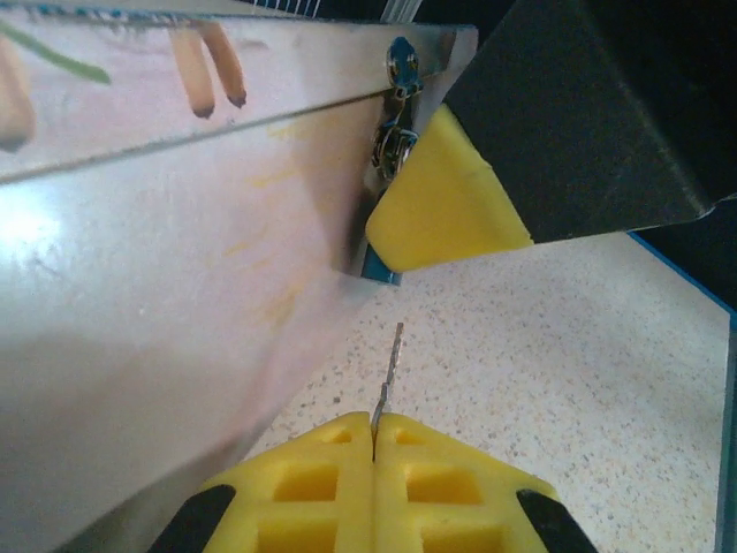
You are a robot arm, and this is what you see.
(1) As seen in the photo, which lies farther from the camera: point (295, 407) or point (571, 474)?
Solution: point (571, 474)
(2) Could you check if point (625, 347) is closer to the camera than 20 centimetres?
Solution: no
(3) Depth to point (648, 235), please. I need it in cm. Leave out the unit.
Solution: 64.1
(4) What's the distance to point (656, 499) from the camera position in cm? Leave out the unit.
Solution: 25.8
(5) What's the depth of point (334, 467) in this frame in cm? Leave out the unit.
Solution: 7.1
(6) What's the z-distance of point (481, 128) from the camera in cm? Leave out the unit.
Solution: 9.4
